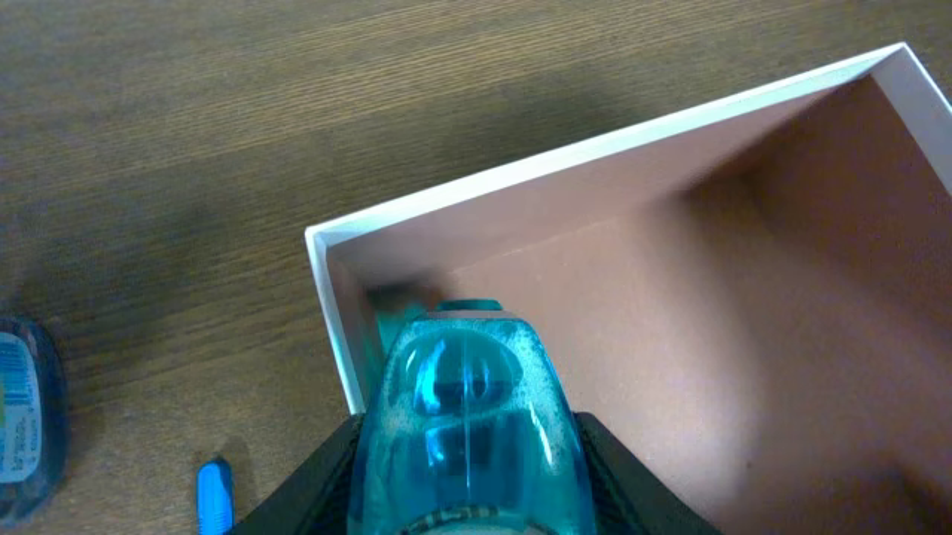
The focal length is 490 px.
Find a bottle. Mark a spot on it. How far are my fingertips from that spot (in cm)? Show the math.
Where the fingertips would meet: pixel (472, 438), depth ≈ 9.5 cm
Bottle: pixel (470, 461), depth ≈ 7.7 cm
Forward = object depth - fingertip depth = 7.7 - 9.5 = -1.8 cm
Right of the fingertips ≈ 0.0 cm
Down from the fingertips ≈ -0.3 cm
Straight-line distance = √(forward² + right² + down²) = √((-1.8)² + 0.0² + (-0.3)²) = 1.8 cm
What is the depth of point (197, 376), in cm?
21.1
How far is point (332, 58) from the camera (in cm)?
25.4
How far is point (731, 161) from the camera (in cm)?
20.3
